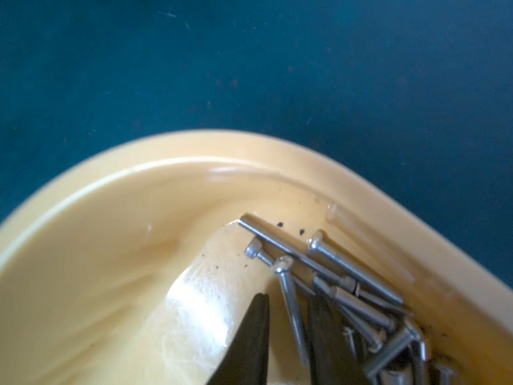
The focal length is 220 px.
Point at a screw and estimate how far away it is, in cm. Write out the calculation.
Location: (364, 275)
Edges: (310, 238), (390, 301)
Apparent size = √((390 - 310)² + (301 - 238)²) = 102 px
Physical size ≈ 3.9 cm
Depth = focal length × physical size / apparent size = 220 × 3.9 / 102 = 8.4 cm
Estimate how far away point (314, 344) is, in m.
0.071
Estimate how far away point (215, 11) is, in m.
0.117
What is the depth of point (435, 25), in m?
0.116
